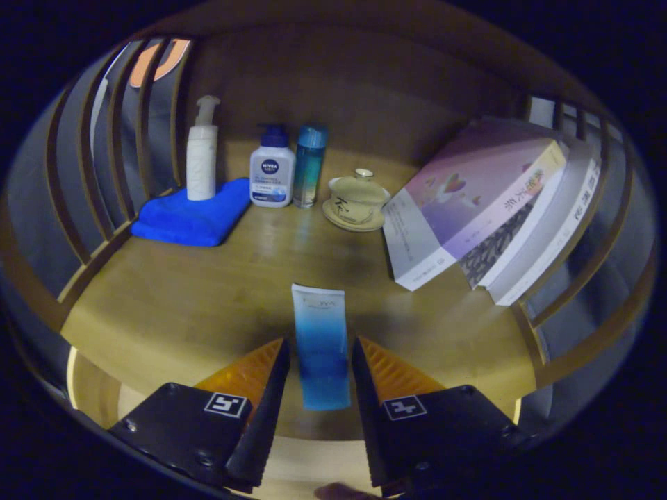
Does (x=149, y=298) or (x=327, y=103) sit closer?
(x=149, y=298)

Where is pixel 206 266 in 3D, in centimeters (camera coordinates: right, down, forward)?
(-12.9, 1.9, 20.1)

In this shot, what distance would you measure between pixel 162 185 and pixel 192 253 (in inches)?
6.46

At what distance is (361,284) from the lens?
0.732 feet

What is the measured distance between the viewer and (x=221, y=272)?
0.199m

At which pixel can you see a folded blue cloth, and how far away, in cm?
(192, 216), 22.6 cm

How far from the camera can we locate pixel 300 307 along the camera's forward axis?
0.594ft

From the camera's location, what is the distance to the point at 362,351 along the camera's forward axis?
0.399 ft

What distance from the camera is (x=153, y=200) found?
21.6cm

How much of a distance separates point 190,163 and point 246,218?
0.129 m

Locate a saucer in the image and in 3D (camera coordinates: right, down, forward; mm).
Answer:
[353,225], at (25, -36, 286)

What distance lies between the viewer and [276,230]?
10.62 inches

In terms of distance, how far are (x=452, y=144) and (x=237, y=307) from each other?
34.2 cm

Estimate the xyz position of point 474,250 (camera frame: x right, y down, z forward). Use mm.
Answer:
(188, 0, 255)

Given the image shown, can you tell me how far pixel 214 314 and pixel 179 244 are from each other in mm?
118

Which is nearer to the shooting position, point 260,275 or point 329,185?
point 260,275

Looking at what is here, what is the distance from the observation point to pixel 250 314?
170 mm

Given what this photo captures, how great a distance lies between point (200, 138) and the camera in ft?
0.725

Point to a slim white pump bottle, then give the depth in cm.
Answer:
[202, 149], 23.3 cm

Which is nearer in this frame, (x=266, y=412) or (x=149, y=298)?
(x=266, y=412)
